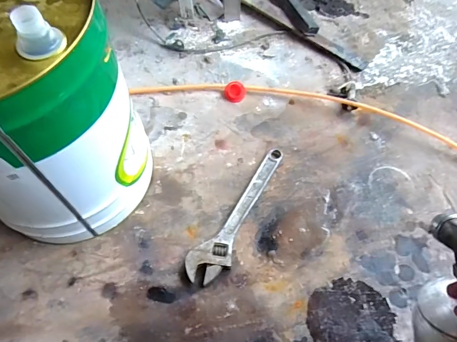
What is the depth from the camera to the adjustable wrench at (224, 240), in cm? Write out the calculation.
Edge pixels: (282, 155), (186, 275)
Physical size across the line of sight ≈ 27.0 cm
Size in the image = √((282 - 186)² + (275 - 155)²) = 154 px
Focal length ≈ 360 px
Distance = focal length · physical size / size in the image = 360 · 27.0 / 154 = 63.1 cm
